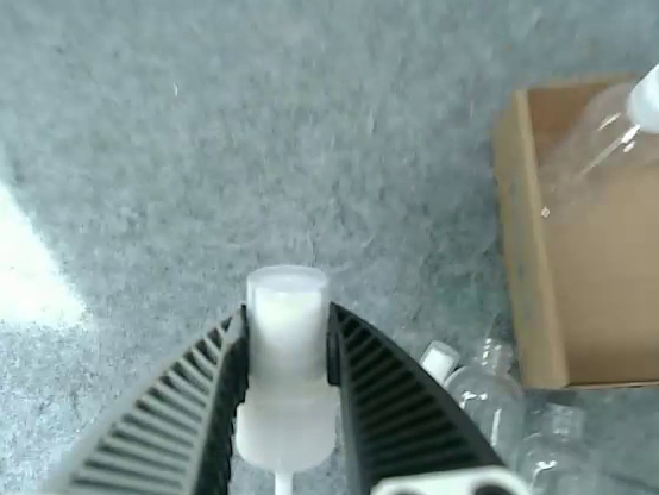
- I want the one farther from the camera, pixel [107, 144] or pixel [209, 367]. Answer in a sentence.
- Between pixel [107, 144] and pixel [209, 367], the object deeper in the scene is pixel [107, 144].
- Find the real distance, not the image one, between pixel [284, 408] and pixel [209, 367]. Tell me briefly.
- Straight-line distance, pixel [284, 408] to pixel [209, 367]: 0.028 m.
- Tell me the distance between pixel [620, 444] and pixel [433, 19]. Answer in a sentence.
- The 3D distance between pixel [620, 444] and pixel [433, 19] comes to 0.258 m.
